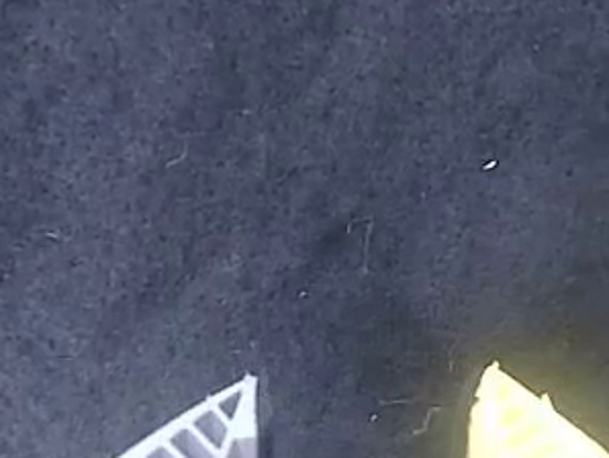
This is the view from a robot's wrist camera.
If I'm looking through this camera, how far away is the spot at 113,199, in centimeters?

15.1 centimeters

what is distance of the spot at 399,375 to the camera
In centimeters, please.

14.9 centimeters

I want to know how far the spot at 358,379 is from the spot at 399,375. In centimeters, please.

0.7 centimeters

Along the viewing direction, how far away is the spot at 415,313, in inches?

5.8 inches

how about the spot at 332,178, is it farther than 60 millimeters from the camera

yes

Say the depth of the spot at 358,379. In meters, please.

0.149 meters

